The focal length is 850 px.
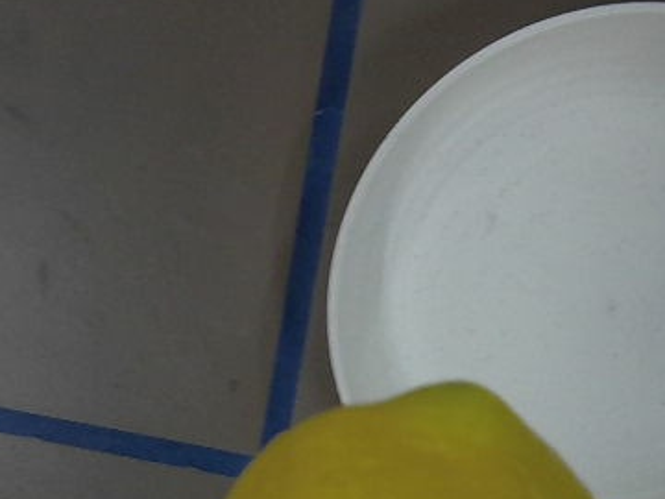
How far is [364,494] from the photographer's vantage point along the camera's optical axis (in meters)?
0.12

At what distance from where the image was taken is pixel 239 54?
0.30 metres

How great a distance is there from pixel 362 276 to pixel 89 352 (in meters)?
0.11

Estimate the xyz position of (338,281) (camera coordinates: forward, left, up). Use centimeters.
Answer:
(28.3, -0.2, -1.1)

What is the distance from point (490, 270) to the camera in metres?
0.30

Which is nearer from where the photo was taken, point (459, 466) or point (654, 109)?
point (459, 466)

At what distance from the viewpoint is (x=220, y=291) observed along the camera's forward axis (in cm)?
31.1

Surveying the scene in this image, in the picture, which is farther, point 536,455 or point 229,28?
point 229,28

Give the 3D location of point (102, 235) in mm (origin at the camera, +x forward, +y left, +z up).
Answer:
(310, 83, 5)

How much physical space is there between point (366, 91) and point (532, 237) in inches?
3.04

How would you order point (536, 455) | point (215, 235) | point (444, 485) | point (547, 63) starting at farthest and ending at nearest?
point (215, 235) → point (547, 63) → point (536, 455) → point (444, 485)

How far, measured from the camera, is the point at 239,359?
0.32 metres

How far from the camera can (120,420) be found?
12.61 inches

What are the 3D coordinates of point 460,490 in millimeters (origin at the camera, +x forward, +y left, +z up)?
(126, -19, -36)

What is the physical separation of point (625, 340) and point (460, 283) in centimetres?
6.2

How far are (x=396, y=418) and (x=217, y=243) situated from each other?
180mm

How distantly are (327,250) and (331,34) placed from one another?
2.95 inches

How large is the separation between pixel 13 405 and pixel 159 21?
15.3cm

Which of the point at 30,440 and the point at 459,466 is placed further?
the point at 30,440

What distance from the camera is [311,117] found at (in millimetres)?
300

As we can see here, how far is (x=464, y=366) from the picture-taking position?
30.8cm

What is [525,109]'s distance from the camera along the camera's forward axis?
291 millimetres

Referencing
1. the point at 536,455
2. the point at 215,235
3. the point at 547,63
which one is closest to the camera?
the point at 536,455
